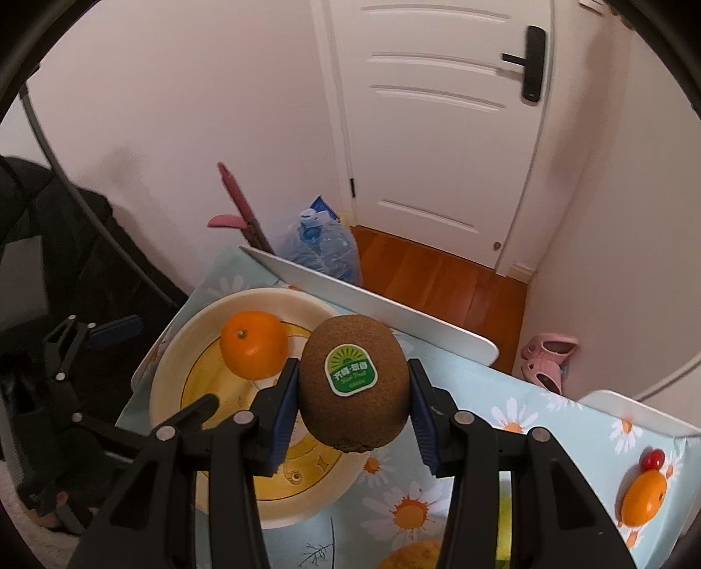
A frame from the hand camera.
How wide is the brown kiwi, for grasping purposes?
1.7 inches
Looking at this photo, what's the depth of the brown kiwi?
3.7 inches
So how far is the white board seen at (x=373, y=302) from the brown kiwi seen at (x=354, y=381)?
5.1 inches
